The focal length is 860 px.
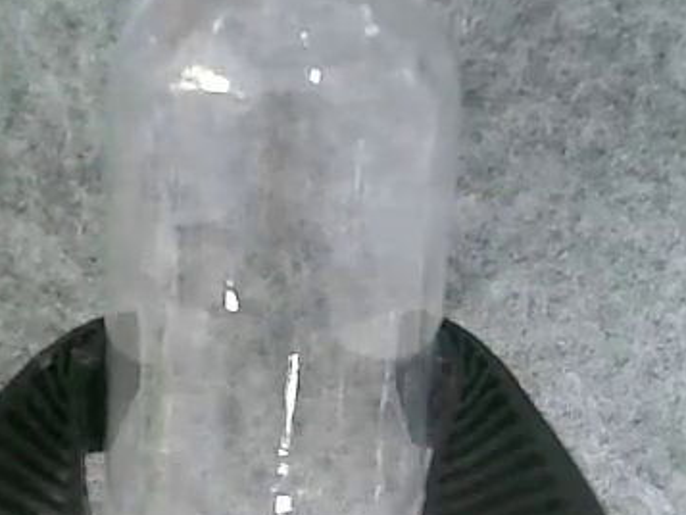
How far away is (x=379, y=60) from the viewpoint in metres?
0.13

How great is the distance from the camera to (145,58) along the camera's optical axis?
13.1 cm

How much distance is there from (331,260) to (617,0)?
0.07m

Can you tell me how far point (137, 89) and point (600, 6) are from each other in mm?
81

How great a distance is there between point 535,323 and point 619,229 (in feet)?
0.08

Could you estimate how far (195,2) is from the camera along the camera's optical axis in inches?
5.03

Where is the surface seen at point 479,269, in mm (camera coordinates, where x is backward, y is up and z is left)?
(-164, -2, -26)

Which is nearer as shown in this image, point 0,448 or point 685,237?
point 0,448

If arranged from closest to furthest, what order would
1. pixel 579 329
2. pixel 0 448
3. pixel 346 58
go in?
pixel 0 448 < pixel 346 58 < pixel 579 329

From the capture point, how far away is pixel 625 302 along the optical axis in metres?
0.17

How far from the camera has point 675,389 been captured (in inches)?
7.16

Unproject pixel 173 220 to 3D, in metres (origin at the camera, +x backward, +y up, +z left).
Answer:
(-0.137, 0.006, 0.027)

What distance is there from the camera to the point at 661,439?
0.18 m

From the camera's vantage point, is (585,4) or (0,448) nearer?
(0,448)

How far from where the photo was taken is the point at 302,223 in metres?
0.14

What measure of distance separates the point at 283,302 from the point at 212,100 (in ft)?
0.11

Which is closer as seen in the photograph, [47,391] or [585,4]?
[47,391]

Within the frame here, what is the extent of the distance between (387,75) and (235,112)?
0.02m

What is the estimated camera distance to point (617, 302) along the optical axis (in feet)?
0.57

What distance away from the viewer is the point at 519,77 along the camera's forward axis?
0.500ft

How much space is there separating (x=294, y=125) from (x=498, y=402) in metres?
0.05

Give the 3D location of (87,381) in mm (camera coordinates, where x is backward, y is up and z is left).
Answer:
(-116, -17, 34)

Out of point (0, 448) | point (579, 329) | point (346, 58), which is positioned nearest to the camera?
point (0, 448)
